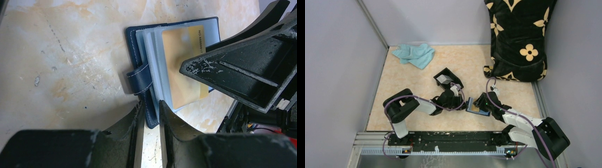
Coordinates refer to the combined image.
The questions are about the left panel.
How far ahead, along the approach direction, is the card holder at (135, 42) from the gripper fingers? 1.5 in.
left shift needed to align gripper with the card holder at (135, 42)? Yes.
